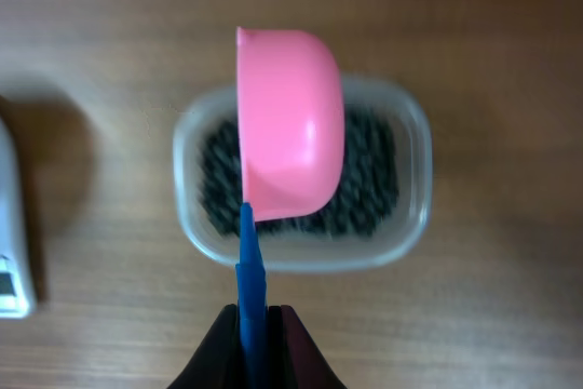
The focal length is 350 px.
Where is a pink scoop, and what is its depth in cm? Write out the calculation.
Pixel: (288, 76)
Edges: (238, 125), (343, 120)
Size in the image = √((343 − 238)² + (125 − 120)²) = 105 px
Physical size ≈ 4.0 cm
Distance from the camera = focal length × physical size ÷ size in the image = 350 × 4.0 ÷ 105 = 13.3 cm
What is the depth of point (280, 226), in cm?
24.9
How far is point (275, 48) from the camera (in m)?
0.133
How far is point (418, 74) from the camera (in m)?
0.274
